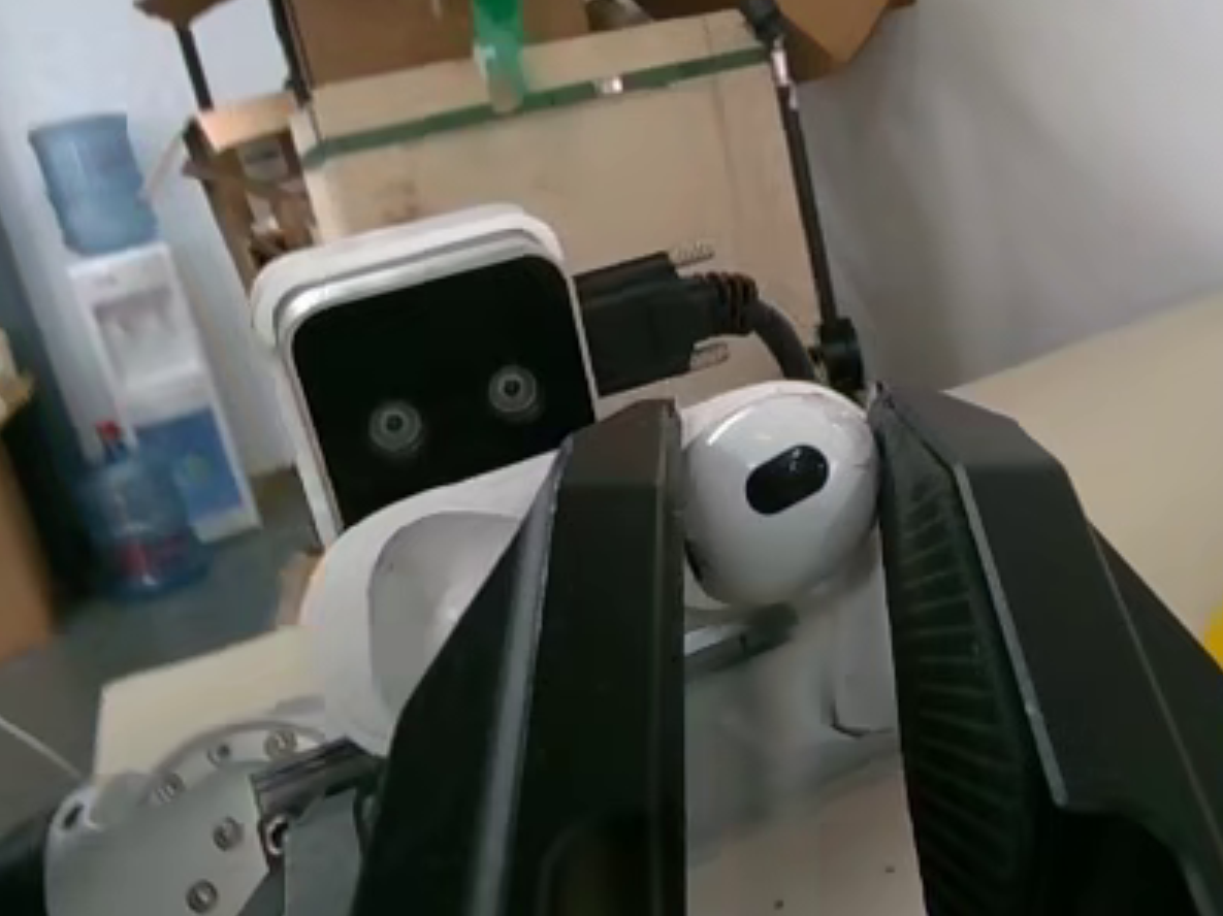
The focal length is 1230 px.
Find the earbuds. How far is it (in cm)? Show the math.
Position in the image: (778, 493)
Edge pixels: (780, 385), (780, 601)
Size in pixels = 601 - 385 = 216 px
Actual size ≈ 1.7 cm
Depth = focal length · actual size / size in pixels = 1230 · 1.7 / 216 = 9.7 cm
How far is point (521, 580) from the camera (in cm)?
7.1
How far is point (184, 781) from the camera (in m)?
0.234
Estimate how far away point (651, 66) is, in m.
1.047
